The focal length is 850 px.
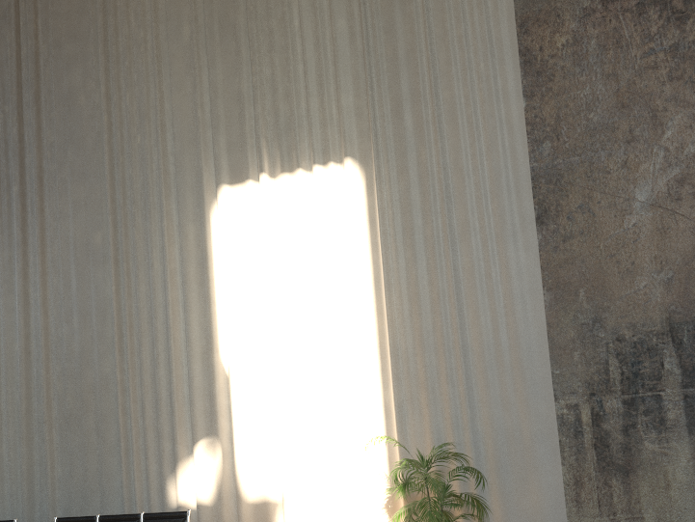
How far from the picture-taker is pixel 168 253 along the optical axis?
10095mm

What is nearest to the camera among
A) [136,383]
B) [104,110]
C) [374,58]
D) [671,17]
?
[671,17]

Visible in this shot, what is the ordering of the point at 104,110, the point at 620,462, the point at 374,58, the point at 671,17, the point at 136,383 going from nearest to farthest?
the point at 620,462 → the point at 671,17 → the point at 374,58 → the point at 136,383 → the point at 104,110

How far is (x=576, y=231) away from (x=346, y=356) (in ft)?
8.78

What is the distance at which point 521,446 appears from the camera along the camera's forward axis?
8.09m

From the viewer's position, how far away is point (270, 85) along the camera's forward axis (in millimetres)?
9944

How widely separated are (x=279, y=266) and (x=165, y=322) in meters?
1.61

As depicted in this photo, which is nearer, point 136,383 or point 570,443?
point 570,443

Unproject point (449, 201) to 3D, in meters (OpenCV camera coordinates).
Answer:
(1.05, -0.60, 8.81)

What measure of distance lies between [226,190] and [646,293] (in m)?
4.76

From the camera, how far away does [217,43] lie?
10285 mm

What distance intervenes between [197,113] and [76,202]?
1.98 meters

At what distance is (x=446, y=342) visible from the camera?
27.9 feet

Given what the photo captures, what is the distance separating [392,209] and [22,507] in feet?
19.5

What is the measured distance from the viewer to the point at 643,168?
8.22 metres

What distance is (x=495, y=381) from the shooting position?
8287 mm

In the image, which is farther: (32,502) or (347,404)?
(32,502)

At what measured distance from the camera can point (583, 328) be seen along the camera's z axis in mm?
8181

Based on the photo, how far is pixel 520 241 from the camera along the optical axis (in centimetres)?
844

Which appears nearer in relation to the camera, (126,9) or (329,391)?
(329,391)

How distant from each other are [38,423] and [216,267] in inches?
124

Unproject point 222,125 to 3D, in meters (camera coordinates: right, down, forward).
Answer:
(-1.44, -1.53, 10.07)

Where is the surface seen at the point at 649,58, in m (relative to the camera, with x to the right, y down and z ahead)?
(2.89, -1.92, 8.38)
